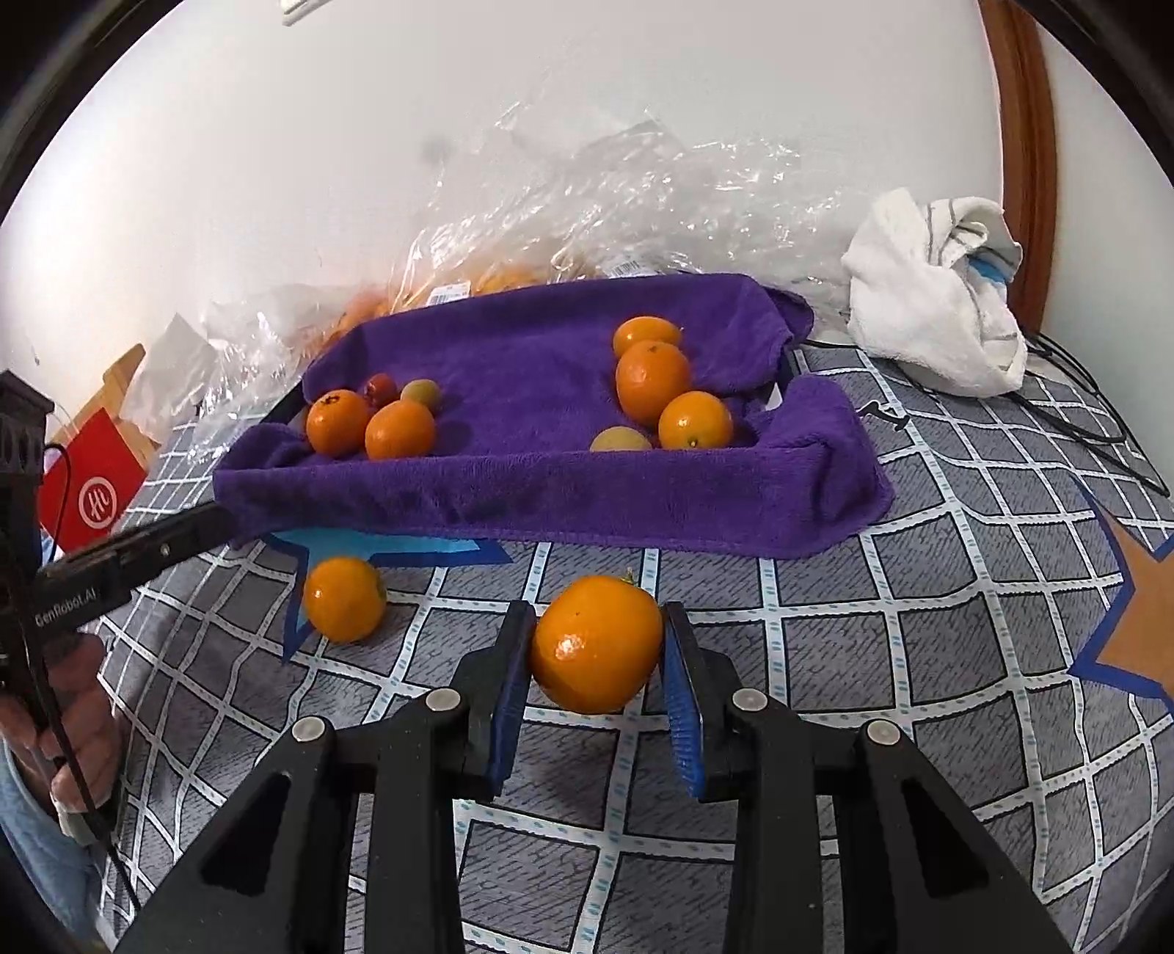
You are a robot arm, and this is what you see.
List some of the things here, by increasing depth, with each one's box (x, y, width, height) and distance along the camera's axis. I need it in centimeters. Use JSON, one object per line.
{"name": "purple towel", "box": [214, 275, 678, 283], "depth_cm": 27.5}
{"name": "clear plastic bag", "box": [189, 285, 173, 176], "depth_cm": 35.2}
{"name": "clear plastic bag", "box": [388, 109, 468, 203], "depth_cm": 37.7}

